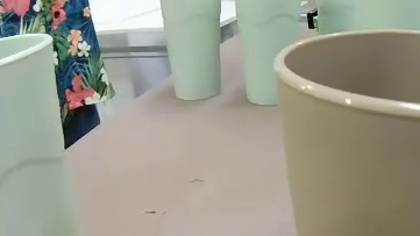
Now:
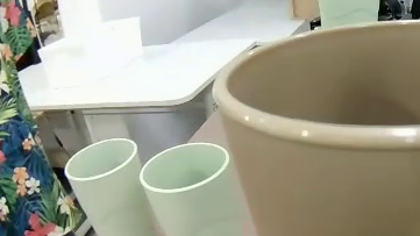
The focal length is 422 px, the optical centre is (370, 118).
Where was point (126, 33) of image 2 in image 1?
out of view
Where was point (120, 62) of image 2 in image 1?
[142, 7]
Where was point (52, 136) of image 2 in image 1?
hidden
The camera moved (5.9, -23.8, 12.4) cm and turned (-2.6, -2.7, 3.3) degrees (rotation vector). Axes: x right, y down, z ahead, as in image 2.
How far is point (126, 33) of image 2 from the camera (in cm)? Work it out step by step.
In image 1: out of view, so can't triangulate
Depth ≈ 133.7 cm
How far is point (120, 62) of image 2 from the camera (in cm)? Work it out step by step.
In image 1: (142, 7)
Lens distortion: too large to triangulate
Depth ≈ 131.2 cm
